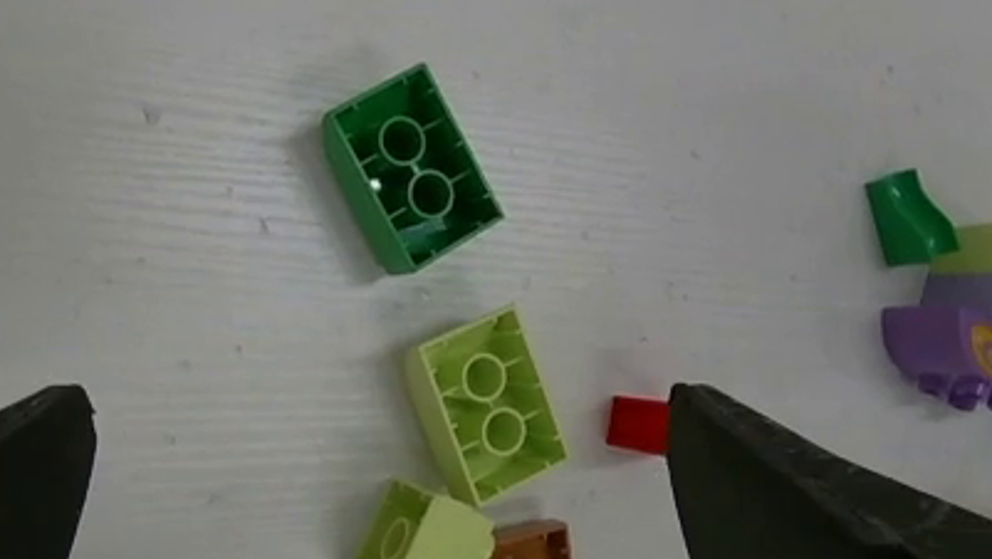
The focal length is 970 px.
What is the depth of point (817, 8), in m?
0.338
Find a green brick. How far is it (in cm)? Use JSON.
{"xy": [399, 157], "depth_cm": 26.4}
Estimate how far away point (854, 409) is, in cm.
33.9
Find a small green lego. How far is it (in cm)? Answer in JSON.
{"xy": [421, 552], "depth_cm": 24.6}
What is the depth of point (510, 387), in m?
0.273
